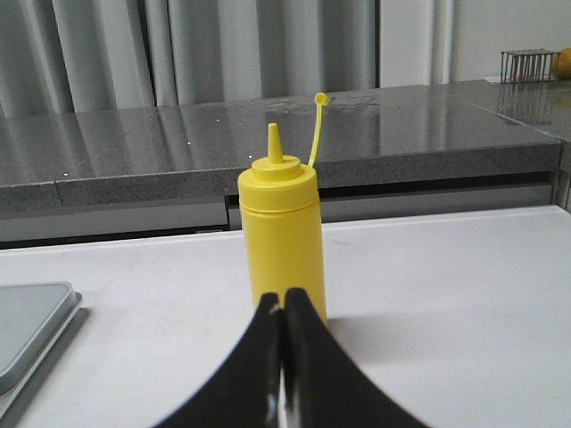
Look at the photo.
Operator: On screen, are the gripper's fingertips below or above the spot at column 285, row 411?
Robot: Above.
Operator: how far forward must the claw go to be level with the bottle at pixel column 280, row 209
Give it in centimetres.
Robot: 19.5 cm.
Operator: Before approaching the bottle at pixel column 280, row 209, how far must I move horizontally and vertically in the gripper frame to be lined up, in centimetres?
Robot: Left by 0.6 cm, then down by 4.4 cm.
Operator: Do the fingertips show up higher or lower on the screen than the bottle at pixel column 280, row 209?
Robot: Lower.
